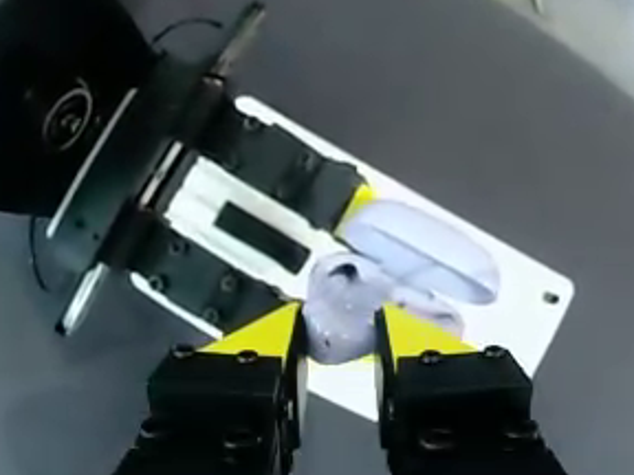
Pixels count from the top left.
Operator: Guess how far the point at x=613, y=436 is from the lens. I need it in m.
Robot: Approximately 0.328 m.
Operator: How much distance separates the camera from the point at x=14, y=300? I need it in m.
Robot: Approximately 0.314 m.
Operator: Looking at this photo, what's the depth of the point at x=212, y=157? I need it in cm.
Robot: Approximately 14.7 cm.
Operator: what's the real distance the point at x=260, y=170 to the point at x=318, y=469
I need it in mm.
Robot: Approximately 267 mm.
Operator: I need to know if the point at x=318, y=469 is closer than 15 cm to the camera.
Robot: No.
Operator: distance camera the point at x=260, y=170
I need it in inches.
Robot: Approximately 5.8 in.
